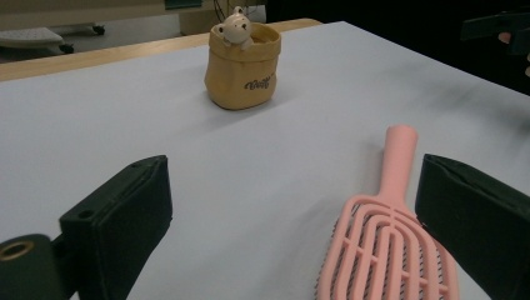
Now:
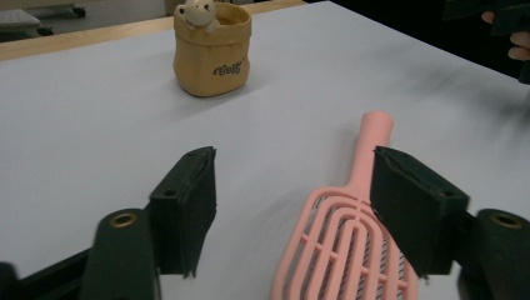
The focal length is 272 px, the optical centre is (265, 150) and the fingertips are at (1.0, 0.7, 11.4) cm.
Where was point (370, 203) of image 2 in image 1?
[412, 214]
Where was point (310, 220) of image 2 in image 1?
[350, 226]
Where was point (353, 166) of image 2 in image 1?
[382, 177]
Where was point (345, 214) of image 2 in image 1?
[380, 221]
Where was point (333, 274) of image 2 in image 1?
[375, 276]
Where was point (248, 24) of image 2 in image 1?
[278, 42]
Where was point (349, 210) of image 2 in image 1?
[383, 217]
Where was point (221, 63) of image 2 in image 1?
[253, 78]
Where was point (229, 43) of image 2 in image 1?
[261, 59]
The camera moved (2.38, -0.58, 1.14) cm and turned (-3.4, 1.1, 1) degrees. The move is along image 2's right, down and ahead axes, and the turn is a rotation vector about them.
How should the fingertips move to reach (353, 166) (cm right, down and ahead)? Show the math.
Same point in image 1: (382, 177)
Lens distortion: small
Without the rotation = (382, 177) rotated by (3.4, -1.1, -1) degrees = (376, 159)
Parallax in x = 376 - 353 = 23 px
Pixels from centre = 376 - 265 = 111 px
Depth = (focal length * move right - pixels from centre * move ahead) / parallax = (272 * 2.38 - 111 * 1.14) / 23 = (647.36 - 126.54) / 23 = 520.82 / 23 = 22.6 cm
Right of the camera = (x - centre x) * depth / focal length = (353 - 265) * 22.6 / 272 = 7.3 cm
Down from the camera = (y - centre y) * depth / focal length = (166 - 150) * 22.6 / 272 = 1.3 cm
From the fingertips = (right, down, depth) - fingertips = (7.3, 1.3, 22.6) - (1.0, 0.7, 11.4) = (6.3, 0.6, 11.2) cm
Between the fingers? no
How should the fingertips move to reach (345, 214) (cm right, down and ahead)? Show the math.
Same point in image 1: (380, 221)
Lens distortion: small
Without the rotation = (380, 221) rotated by (3.4, -1.1, -1) degrees = (373, 202)
Parallax in x = 373 - 345 = 28 px
Pixels from centre = 373 - 265 = 108 px
Depth = (focal length * move right - pixels from centre * move ahead) / parallax = (272 * 2.38 - 108 * 1.14) / 28 = (647.36 - 123.12) / 28 = 524.24 / 28 = 18.7 cm
Right of the camera = (x - centre x) * depth / focal length = (345 - 265) * 18.7 / 272 = 5.5 cm
Down from the camera = (y - centre y) * depth / focal length = (214 - 150) * 18.7 / 272 = 4.4 cm
From the fingertips = (right, down, depth) - fingertips = (5.5, 4.4, 18.7) - (1.0, 0.7, 11.4) = (4.5, 3.7, 7.3) cm
Between the fingers? no
